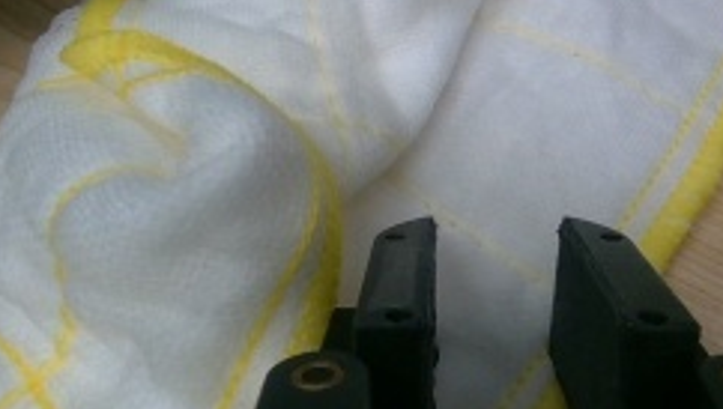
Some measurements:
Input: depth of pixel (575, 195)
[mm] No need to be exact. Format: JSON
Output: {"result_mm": 121}
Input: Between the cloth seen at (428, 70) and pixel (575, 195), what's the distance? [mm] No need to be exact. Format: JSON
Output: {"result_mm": 38}
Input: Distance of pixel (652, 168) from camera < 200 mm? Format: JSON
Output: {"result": true}
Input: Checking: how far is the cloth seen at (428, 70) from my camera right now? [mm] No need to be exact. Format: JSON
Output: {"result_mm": 130}
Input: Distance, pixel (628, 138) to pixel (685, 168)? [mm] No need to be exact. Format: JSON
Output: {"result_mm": 12}
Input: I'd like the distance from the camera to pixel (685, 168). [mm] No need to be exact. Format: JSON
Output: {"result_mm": 120}
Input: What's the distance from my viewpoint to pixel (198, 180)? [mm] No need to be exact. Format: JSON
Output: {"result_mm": 91}
